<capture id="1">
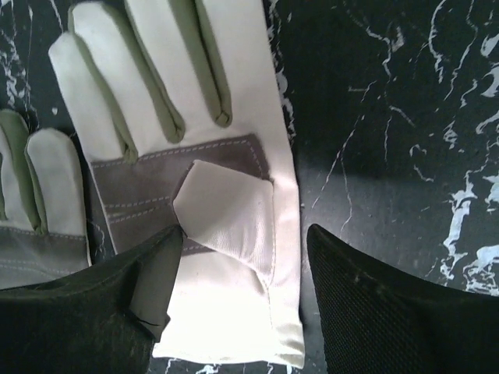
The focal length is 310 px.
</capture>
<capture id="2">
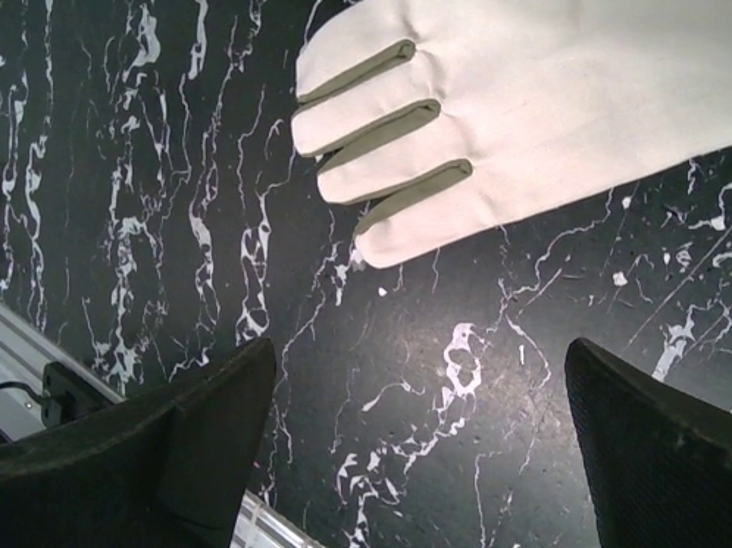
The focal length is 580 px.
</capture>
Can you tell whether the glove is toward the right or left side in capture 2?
right

